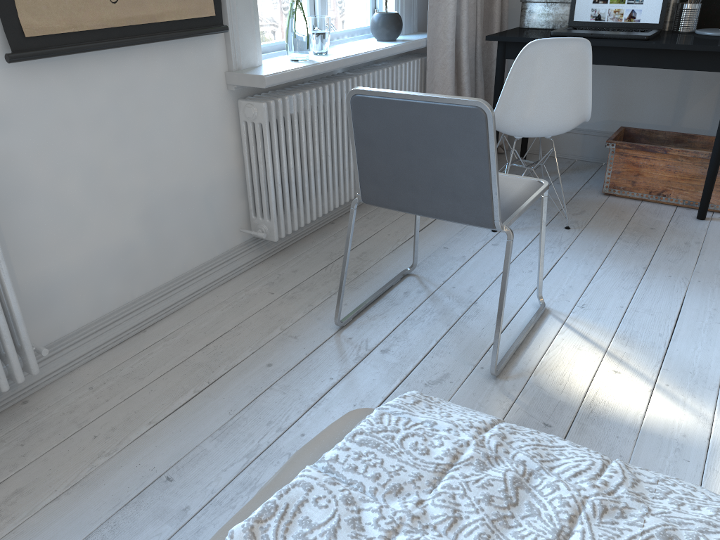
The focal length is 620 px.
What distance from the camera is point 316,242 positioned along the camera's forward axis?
2.74 metres

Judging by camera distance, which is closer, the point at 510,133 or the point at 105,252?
the point at 105,252

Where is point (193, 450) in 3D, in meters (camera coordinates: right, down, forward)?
(-0.42, 0.43, 1.58)

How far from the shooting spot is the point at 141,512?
4.61 feet

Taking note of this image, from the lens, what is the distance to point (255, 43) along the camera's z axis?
229 centimetres

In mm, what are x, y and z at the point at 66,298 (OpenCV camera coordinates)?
(-891, 52, 1892)

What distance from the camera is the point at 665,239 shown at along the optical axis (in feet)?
8.85

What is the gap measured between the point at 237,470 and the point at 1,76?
1156 millimetres

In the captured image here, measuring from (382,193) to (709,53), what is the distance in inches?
68.9

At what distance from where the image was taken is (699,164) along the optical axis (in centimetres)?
292

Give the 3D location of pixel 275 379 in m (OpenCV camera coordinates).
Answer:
(-0.25, 0.29, 1.84)

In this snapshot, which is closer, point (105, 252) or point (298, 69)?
point (105, 252)

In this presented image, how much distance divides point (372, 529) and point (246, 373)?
130cm

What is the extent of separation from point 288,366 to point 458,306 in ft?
2.18

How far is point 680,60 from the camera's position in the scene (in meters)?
2.69

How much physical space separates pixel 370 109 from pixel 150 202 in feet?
2.82

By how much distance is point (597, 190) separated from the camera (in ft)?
10.8

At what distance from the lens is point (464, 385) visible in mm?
1801

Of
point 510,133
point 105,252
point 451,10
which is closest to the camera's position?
point 105,252

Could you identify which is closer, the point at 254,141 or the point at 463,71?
the point at 254,141

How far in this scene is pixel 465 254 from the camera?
2590 mm

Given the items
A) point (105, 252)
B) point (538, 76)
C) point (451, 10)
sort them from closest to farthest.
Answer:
point (105, 252) → point (538, 76) → point (451, 10)

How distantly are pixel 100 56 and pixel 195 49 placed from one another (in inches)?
14.7
